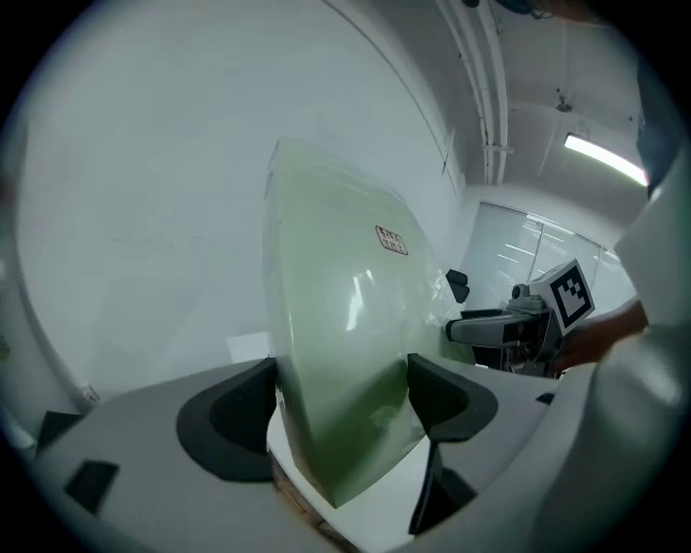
Q: How long would a straight line from the surface at (468, 253) to the surface at (432, 146) be?
[A] 406.0 centimeters
[B] 186.0 centimeters
[C] 85.2 centimeters
A: B
Q: What distance is the surface at (468, 253) from the camera at?
[A] 46.4 centimeters
[B] 224.6 centimeters
[C] 102.1 centimeters
[D] 494.0 centimeters
A: B
Q: whether the surface at (350, 130) is farther from the viewer than the surface at (492, 225)
[A] No
[B] Yes
A: A
Q: From the camera's viewpoint, is the surface at (254, 148) closer in than the surface at (432, 146)?
[A] No
[B] Yes
A: B
Q: Farther one, the surface at (498, 291) or the surface at (225, 269)?
[A] the surface at (225, 269)
[B] the surface at (498, 291)
A: B
